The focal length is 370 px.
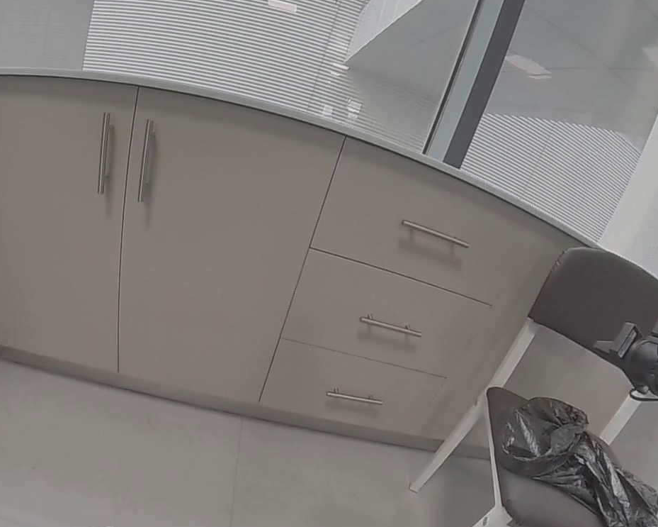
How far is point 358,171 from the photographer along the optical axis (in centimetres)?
68.8

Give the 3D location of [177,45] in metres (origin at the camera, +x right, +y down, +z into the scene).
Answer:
(-0.418, -0.665, 0.992)

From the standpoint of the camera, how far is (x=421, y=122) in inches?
44.16

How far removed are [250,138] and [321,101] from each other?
521 mm

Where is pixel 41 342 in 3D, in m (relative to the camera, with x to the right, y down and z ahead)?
(-0.716, 0.162, 0.735)

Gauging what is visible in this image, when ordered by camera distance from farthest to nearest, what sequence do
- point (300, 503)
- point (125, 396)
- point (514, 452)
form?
point (125, 396)
point (300, 503)
point (514, 452)

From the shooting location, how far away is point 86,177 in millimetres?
620

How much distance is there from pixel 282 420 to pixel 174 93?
0.866m

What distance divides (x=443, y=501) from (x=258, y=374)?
677mm

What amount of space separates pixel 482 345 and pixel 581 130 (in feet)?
2.977

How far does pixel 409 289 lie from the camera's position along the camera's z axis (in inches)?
31.34

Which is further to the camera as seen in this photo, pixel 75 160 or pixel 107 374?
pixel 107 374

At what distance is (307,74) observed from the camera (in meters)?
1.052

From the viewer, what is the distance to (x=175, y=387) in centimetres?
89.9

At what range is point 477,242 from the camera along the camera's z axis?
767mm

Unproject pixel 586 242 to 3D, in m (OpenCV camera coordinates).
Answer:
(0.587, -0.075, 0.773)

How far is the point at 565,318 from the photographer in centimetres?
69.6

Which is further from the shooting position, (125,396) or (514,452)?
(125,396)

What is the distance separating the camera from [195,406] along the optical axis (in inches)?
37.00

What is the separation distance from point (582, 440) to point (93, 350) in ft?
3.699

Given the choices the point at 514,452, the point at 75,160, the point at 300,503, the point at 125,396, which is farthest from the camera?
the point at 125,396

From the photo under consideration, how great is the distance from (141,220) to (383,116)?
0.768 metres

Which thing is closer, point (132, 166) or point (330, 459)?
point (132, 166)
